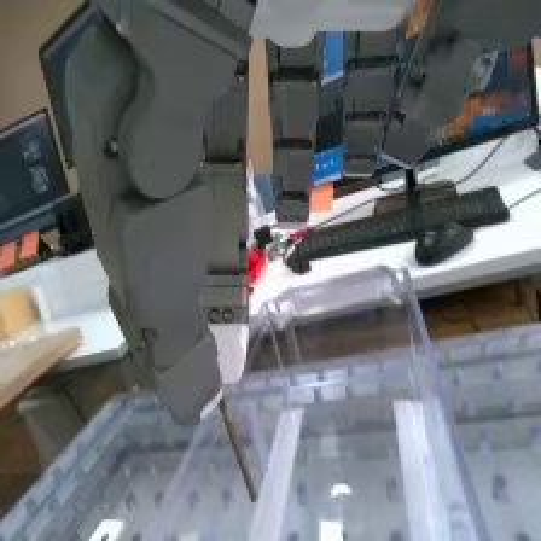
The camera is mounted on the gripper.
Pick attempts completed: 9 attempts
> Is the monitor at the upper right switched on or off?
The monitor at the upper right is switched on.
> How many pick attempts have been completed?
9 attempts
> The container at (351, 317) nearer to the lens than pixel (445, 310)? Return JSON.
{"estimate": true}
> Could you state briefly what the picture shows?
The picture shows a grey robotic hand gripping a thin rod over transparent plastic containers, with a computer desk in the background.
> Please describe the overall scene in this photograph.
A grey robotic hand with jointed fingers is in the foreground, holding a thin, dark rod above clear plastic containers. Behind it is a white desk with a black keyboard, a black mouse and a lit monitor. Another dark screen and a wooden surface are visible on the left.
